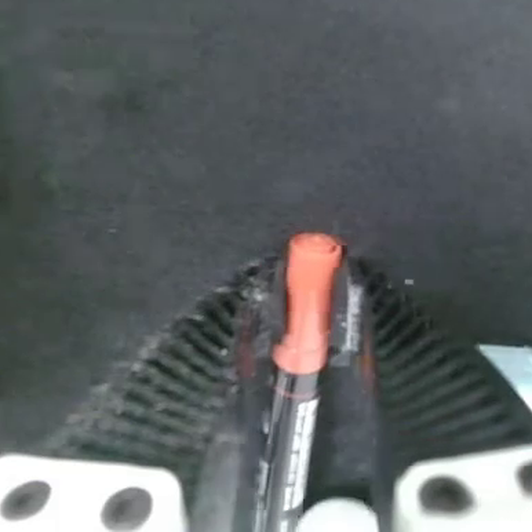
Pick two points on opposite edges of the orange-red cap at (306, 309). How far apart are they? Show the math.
Physical span ≈ 2.9 cm
Opposite edges: (297, 374), (317, 232)
Span in pixels = √((317 - 297)² + (374 - 232)²) = 143 px
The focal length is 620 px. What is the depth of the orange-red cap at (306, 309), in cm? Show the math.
Distance from the camera = focal length × physical span / span in pixels = 620 × 2.9 / 143 = 12.6 cm
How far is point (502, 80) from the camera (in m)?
0.109
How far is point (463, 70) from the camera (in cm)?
10.9
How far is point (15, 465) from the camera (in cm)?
7.7
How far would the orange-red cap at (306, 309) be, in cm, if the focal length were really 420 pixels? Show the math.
Distance from the camera = focal length × physical span / span in pixels = 420 × 2.9 / 143 = 8.5 cm
